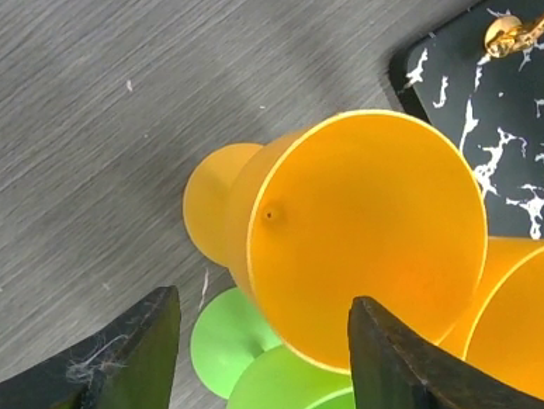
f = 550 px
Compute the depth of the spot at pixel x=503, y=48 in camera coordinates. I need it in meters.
0.346 meters
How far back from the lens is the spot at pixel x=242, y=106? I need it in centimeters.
32.2 centimeters
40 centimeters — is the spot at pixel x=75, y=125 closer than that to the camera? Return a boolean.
True
